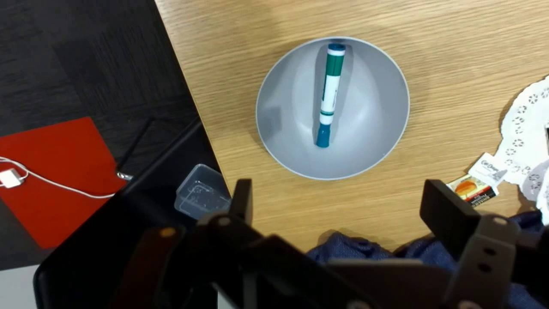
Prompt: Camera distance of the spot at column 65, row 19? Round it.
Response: 105 cm

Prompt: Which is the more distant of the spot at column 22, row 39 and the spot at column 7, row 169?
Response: the spot at column 7, row 169

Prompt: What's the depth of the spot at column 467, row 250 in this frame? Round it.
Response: 9 cm

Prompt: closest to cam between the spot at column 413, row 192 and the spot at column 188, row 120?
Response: the spot at column 413, row 192

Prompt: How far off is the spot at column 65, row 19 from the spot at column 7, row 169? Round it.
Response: 76 cm

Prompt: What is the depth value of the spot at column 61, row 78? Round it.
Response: 116 cm

